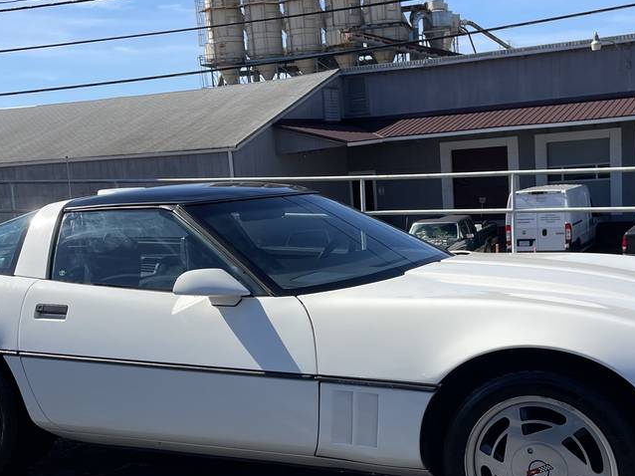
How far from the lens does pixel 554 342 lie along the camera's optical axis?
3.27 m

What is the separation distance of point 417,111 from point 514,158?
3385 millimetres

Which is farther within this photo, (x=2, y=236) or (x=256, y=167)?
(x=256, y=167)

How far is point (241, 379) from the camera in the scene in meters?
3.79

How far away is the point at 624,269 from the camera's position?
14.2ft

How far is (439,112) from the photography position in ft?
91.7

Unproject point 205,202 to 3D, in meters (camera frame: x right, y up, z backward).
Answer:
(-0.50, 0.15, -4.38)

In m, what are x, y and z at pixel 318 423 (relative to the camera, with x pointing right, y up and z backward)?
(0.01, -0.71, -3.66)

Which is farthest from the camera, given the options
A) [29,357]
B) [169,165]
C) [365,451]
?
[169,165]

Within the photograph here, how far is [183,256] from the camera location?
4184 millimetres

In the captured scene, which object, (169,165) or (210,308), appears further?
(169,165)

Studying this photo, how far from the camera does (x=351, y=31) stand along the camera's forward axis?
36907 mm

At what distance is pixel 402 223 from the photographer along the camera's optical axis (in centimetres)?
2210

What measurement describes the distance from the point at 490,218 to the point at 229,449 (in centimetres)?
2041

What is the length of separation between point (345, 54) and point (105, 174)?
38.5 ft

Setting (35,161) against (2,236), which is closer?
(2,236)

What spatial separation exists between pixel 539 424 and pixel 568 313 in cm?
40

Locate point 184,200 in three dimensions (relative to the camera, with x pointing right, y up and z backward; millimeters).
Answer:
(-589, 163, -4385)

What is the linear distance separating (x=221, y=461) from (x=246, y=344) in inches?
45.9

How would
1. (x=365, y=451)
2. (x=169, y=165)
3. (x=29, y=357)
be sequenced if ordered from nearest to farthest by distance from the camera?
(x=365, y=451) < (x=29, y=357) < (x=169, y=165)

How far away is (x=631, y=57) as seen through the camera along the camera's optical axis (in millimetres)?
24761

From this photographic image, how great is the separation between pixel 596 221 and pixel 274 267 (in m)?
19.6

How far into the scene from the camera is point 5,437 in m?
4.42
